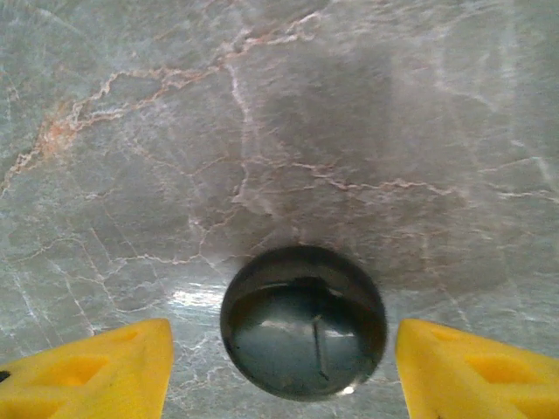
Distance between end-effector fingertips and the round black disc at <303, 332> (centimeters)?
0.6
